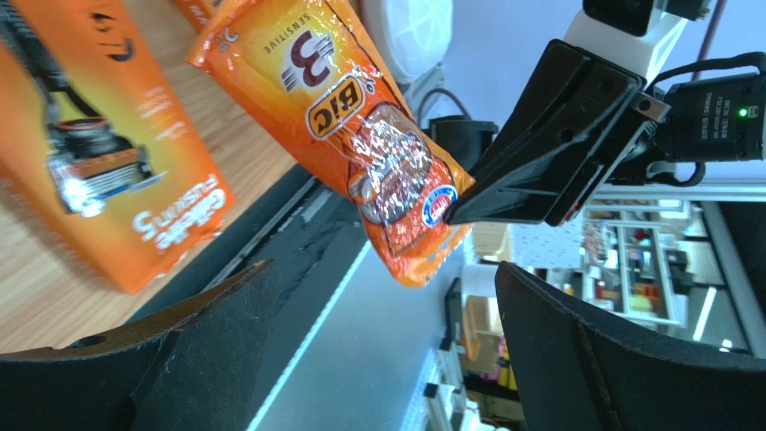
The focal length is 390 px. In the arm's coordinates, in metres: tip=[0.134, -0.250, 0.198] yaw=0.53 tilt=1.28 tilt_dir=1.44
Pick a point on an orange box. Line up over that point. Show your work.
Orange box: at (108, 165)
Where the gripper would land: (126, 246)
Error right in the picture ≈ -0.011 m
Error up in the picture ≈ 0.046 m
Picture right, in the arm's axes = (cos(yaw), sin(yaw)) = (cos(0.53), sin(0.53)) = (0.863, 0.506)
Picture up, in the arm's axes = (-sin(yaw), cos(yaw)) = (-0.506, 0.863)
Move = error right × picture right + error up × picture up = -0.011 × (0.863, 0.506) + 0.046 × (-0.506, 0.863) = (-0.033, 0.034) m
Goal = tip + move = (0.134, -0.250) + (-0.033, 0.034) = (0.101, -0.216) m
Distance to move = √((-0.033)² + 0.034²) = 0.047 m
Lined up before the move (within 0.02 m)? 0.047 ≥ 0.02, so no
